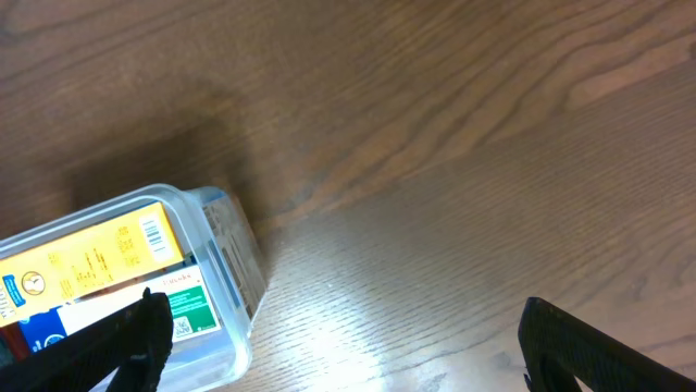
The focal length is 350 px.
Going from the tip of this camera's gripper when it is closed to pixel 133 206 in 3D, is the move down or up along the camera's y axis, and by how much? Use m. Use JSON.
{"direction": "up", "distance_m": 0.027}

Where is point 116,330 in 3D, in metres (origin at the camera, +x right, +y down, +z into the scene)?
(-0.048, 0.029, 0.073)

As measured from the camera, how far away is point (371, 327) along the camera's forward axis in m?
0.316

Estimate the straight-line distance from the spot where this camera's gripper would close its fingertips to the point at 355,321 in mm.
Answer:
235

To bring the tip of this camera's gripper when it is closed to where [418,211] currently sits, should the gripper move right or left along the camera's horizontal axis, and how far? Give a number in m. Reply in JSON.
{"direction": "right", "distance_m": 0.063}

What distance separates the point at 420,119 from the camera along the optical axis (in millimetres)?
291

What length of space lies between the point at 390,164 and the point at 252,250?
0.446 feet

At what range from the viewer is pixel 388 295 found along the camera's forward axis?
1.024 feet

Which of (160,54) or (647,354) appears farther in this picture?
(647,354)

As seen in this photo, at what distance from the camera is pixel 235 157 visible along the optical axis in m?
0.298

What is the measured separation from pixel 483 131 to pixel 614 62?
118 mm

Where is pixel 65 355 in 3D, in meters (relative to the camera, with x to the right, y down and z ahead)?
(-0.049, 0.029, 0.062)

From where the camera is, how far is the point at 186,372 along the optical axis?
25.0 cm

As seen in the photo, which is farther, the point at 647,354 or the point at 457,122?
the point at 647,354

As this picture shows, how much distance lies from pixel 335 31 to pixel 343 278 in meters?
0.207

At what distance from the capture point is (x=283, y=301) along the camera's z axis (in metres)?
0.314

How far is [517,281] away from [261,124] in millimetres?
259

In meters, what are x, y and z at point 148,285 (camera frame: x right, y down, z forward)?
(-0.145, 0.067, 0.259)

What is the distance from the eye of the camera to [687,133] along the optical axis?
29.0 centimetres

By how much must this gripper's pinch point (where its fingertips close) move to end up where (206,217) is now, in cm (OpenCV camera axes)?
(-8.8, -2.0, 13.0)

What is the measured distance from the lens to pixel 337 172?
0.298m

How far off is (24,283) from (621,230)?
45.2 centimetres

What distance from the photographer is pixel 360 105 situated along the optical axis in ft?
0.953

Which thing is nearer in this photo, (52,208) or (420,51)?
(420,51)
